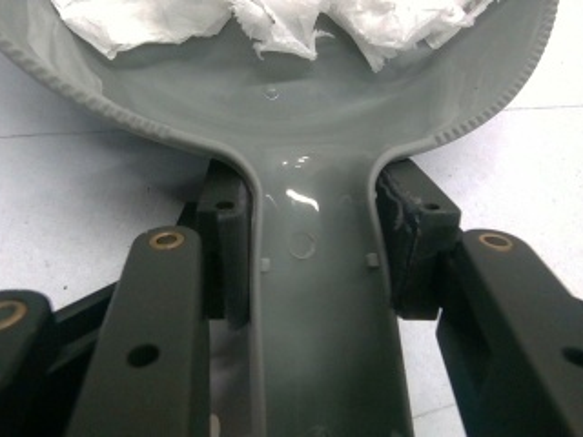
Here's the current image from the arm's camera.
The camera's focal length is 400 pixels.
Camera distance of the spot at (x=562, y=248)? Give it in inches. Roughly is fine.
5 in.

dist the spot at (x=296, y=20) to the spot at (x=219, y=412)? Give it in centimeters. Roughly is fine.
11 cm.

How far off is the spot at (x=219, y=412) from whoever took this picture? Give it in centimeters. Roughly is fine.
10 cm.

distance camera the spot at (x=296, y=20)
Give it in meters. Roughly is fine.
0.12 m.

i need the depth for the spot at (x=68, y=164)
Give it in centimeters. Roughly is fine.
10 cm.

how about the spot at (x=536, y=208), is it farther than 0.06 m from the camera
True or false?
True.

